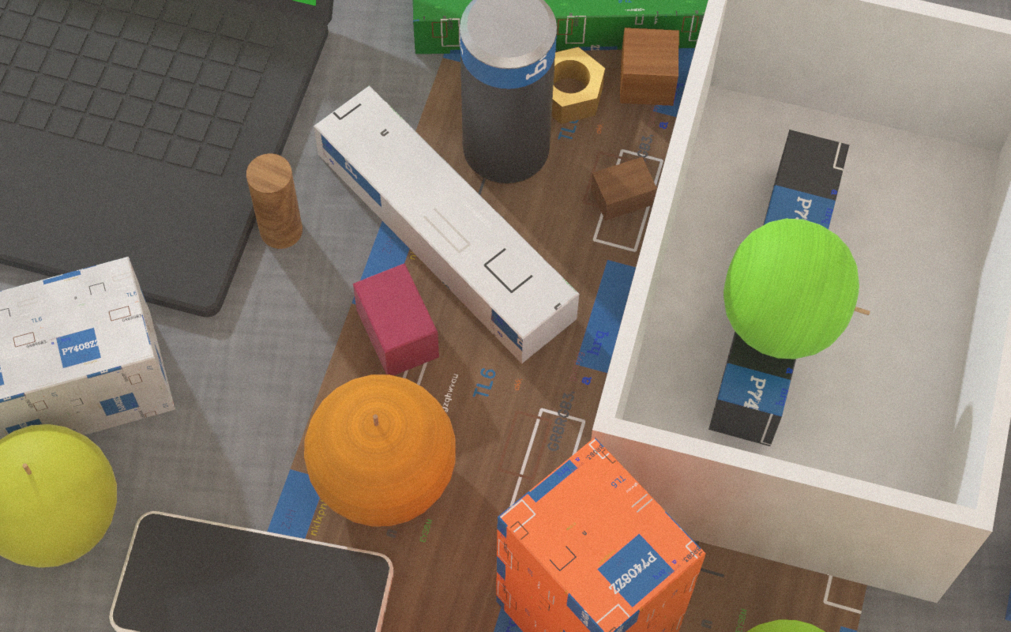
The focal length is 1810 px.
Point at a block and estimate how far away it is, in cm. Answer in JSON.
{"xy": [396, 320], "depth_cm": 101.6}
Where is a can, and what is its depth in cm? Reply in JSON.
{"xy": [507, 87], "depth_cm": 99.5}
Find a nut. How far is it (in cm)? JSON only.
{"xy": [583, 73], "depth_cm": 111.8}
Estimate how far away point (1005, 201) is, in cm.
103.6
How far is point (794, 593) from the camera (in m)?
0.987
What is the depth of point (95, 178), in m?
1.082
